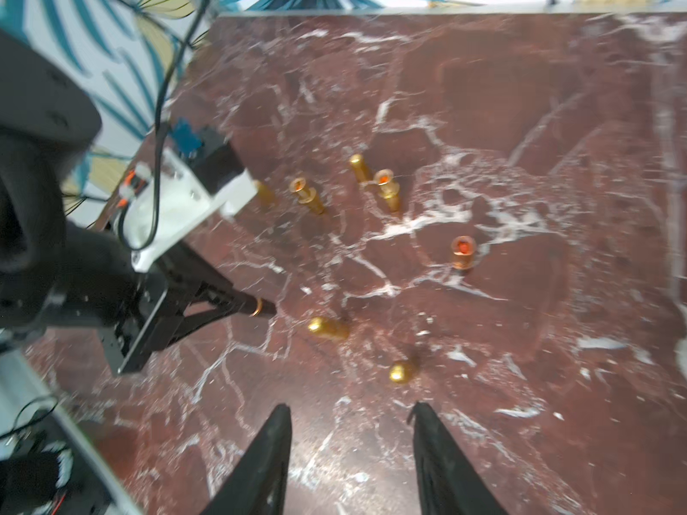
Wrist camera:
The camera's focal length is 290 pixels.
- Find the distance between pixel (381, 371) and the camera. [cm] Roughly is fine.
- roughly 30 cm
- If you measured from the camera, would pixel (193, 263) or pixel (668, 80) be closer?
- pixel (193, 263)
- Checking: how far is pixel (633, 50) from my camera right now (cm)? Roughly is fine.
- roughly 30 cm
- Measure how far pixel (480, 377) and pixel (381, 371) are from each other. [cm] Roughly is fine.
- roughly 9 cm
